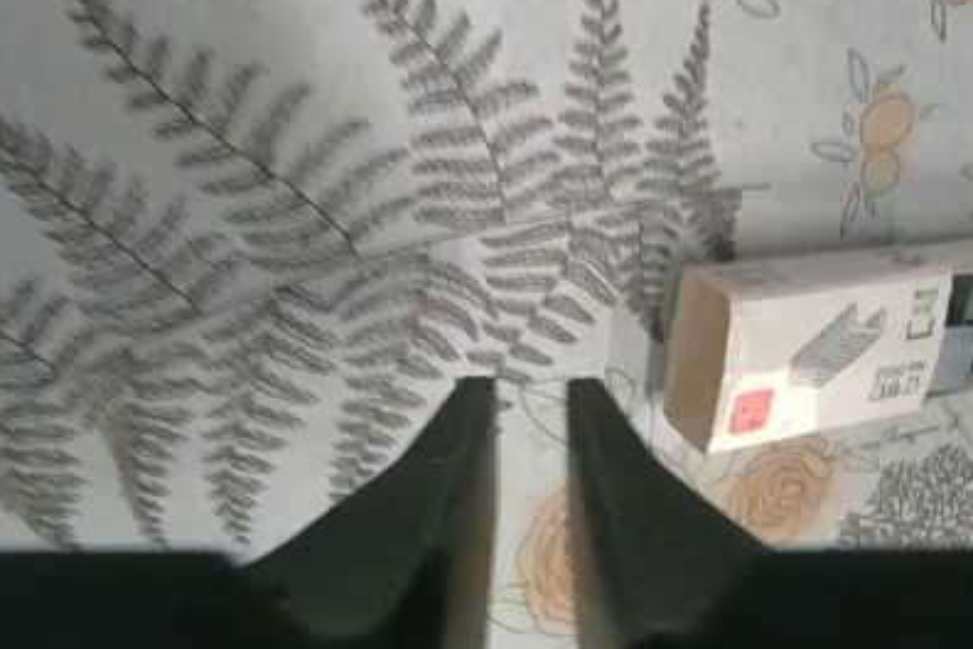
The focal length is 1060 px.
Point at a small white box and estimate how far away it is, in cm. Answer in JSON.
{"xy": [809, 350], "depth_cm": 19.0}
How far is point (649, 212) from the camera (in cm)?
18.6
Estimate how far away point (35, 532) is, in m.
0.158
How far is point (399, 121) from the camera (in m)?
0.160
